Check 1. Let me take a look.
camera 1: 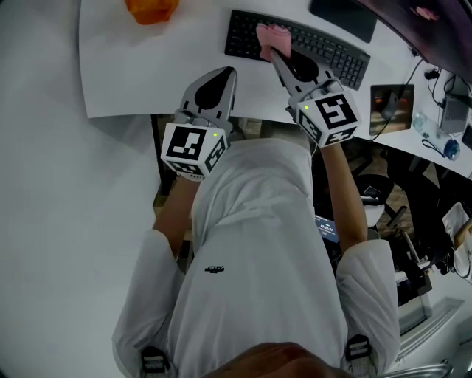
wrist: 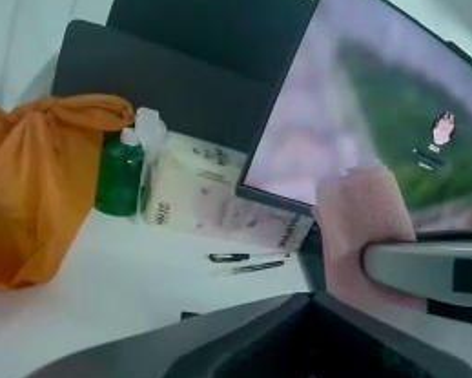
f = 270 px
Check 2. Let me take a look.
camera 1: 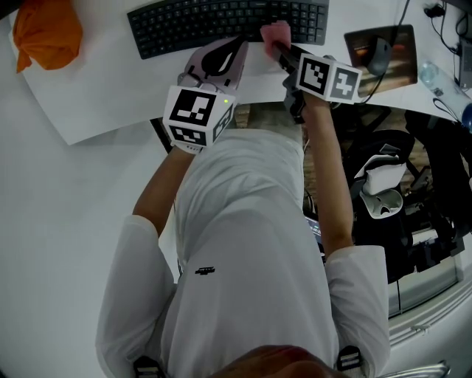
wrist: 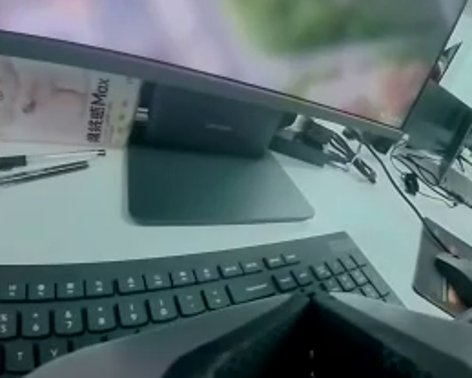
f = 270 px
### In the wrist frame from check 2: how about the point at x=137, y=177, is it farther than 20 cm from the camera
yep

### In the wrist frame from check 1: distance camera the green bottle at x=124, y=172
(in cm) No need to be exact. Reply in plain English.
Depth: 41 cm.

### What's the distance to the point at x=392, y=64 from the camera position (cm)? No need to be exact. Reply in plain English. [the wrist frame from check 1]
Roughly 30 cm.

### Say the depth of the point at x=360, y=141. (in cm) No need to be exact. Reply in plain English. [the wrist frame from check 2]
Approximately 54 cm.

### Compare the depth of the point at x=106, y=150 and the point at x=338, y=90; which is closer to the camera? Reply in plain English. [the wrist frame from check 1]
Should be the point at x=338, y=90.

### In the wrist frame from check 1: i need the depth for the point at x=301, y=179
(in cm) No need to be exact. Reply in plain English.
37 cm.

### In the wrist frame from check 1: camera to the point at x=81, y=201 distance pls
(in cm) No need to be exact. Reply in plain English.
I'd say 35 cm.

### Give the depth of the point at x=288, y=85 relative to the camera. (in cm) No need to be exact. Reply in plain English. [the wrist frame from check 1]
About 32 cm.

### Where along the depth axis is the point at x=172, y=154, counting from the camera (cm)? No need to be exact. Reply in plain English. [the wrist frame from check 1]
Depth: 39 cm.

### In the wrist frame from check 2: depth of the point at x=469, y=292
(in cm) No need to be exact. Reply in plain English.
I'd estimate 27 cm.

